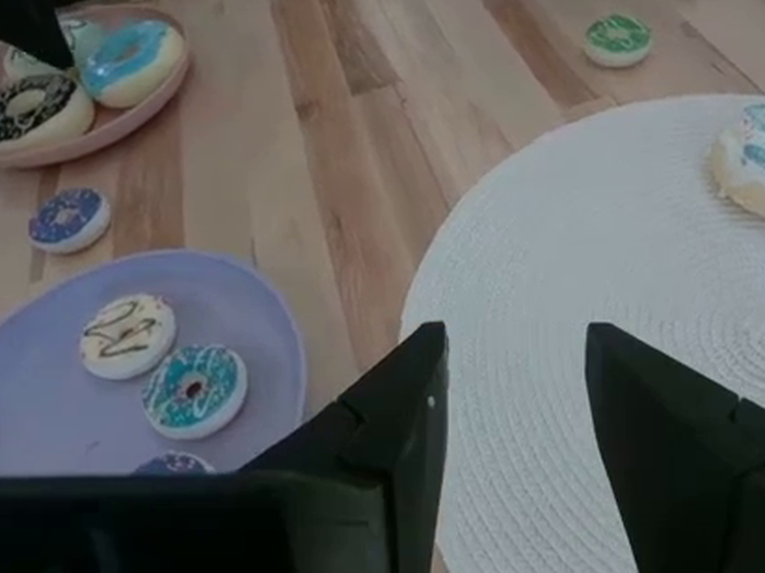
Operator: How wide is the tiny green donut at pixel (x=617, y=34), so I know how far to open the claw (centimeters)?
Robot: about 4.5 cm
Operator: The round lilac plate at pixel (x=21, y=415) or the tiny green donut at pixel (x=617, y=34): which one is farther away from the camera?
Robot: the tiny green donut
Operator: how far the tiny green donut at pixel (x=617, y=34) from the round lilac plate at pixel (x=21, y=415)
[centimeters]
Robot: about 43.8 cm
